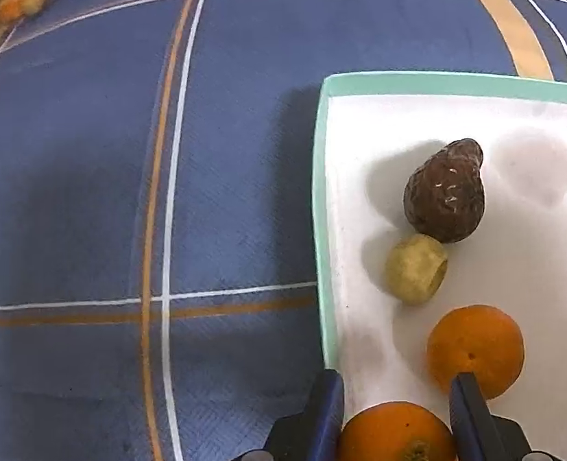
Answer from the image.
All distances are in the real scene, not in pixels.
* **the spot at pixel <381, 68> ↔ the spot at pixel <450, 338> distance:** 6.1 inches
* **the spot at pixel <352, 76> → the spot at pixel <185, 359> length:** 5.6 inches
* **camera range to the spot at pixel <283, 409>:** 6.1 inches
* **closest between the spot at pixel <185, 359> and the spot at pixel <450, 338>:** the spot at pixel <450, 338>
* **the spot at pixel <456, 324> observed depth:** 5.3 inches
